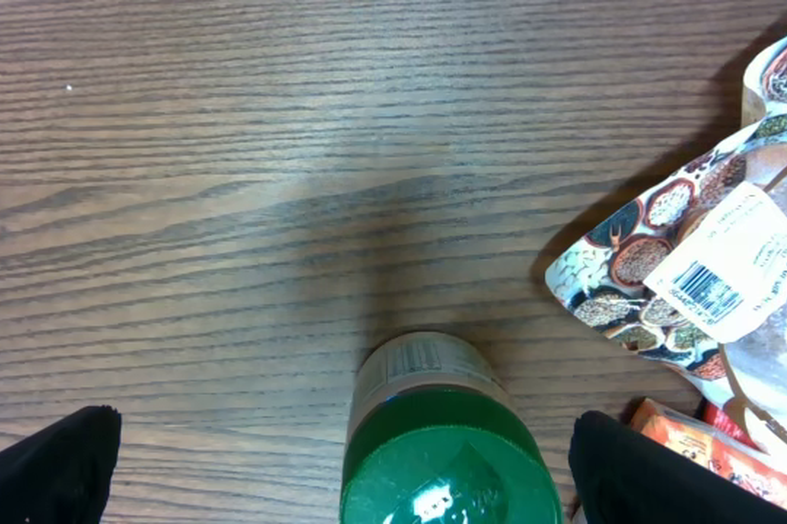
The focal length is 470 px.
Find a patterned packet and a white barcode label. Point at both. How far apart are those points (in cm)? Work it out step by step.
Patterned packet: pixel (679, 255), depth ≈ 16.6 cm
White barcode label: pixel (727, 274), depth ≈ 16.4 cm
Gap in the image plane ≈ 1.7 cm
Depth gap = 16.6 - 16.4 = 0.2 cm
Distance = √(gap in the image plane² + depth gap²) = √(1.7² + 0.2²) = 1.7 cm
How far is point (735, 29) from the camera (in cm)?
18.3
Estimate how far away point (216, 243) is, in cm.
21.6
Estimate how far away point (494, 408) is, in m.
0.142
